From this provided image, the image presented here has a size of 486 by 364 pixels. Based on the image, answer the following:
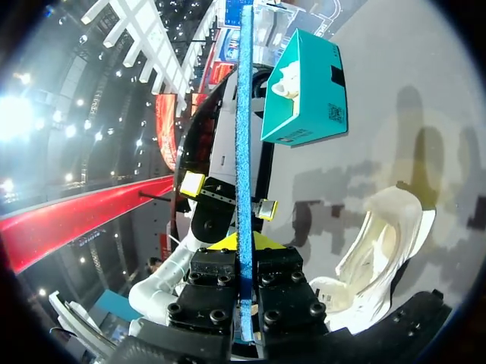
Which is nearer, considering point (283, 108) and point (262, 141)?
point (283, 108)

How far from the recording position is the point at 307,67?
11.85 inches

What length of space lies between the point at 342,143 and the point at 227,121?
2.380 metres

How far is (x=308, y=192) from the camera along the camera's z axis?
0.494 metres

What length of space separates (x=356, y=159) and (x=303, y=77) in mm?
218

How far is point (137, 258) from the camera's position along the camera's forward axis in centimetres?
507.7

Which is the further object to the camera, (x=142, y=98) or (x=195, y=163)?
(x=142, y=98)

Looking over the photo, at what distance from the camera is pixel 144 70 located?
4.343 meters

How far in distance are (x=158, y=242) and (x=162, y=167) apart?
3162 mm

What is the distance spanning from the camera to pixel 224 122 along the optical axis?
251.9cm

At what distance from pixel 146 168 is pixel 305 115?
682.1 centimetres

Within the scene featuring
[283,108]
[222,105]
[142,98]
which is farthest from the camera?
[142,98]

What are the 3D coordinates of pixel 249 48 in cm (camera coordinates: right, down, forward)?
(0.1, -7.2, 7.1)

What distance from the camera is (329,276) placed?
0.974 ft

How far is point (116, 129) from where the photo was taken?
164.70 inches

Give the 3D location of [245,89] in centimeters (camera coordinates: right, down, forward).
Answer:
(-0.1, -4.4, 7.5)

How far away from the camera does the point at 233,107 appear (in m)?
2.519

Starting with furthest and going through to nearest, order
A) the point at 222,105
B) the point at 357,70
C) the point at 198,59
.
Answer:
the point at 198,59 > the point at 222,105 > the point at 357,70

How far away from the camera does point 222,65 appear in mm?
5832

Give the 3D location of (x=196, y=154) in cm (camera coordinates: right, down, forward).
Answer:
(-83.8, -34.0, 259.8)

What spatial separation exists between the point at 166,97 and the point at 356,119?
693.9 cm

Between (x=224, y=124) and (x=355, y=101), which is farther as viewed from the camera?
(x=224, y=124)

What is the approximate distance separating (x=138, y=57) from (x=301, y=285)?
7077 mm
